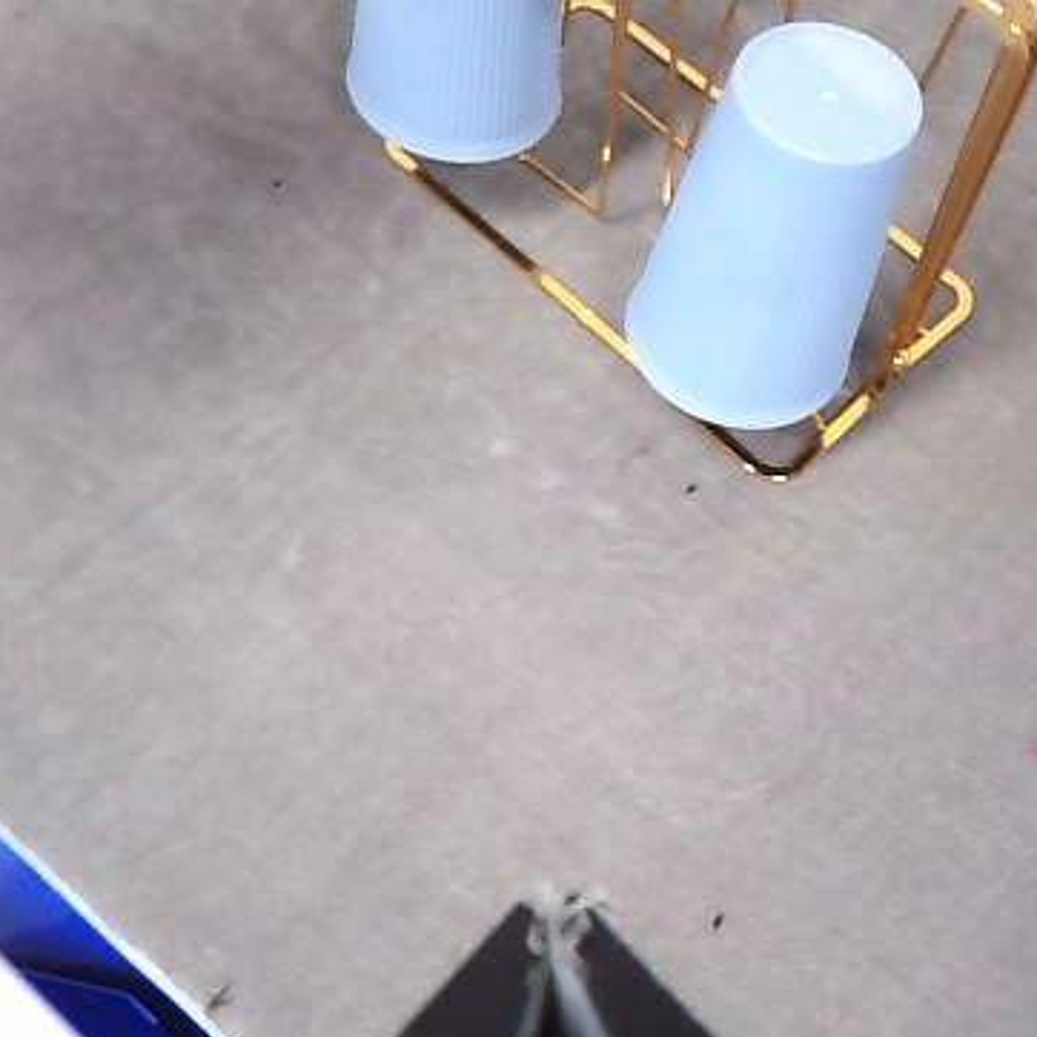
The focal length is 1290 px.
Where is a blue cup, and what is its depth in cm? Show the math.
Location: (749, 302)
Endpoints: (678, 194), (881, 255)
Size in pixels = √((881 - 678)² + (255 - 194)²) = 212 px
Real size ≈ 6.5 cm
Distance = focal length · real size / size in pixels = 1290 · 6.5 / 212 = 39.6 cm
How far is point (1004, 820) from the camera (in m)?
0.45
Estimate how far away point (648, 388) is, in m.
0.50
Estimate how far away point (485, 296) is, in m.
0.51
